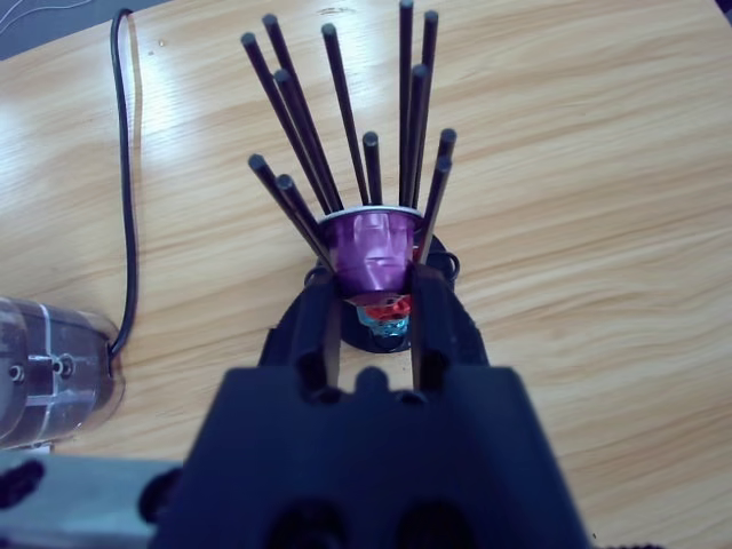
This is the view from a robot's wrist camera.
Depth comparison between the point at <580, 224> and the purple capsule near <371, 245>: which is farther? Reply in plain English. The point at <580, 224> is further away.
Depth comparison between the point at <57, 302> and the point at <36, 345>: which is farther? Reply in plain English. The point at <57, 302> is further away.
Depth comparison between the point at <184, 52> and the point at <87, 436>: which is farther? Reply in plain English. The point at <184, 52> is further away.
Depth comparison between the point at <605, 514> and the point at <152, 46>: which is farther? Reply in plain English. The point at <152, 46> is further away.
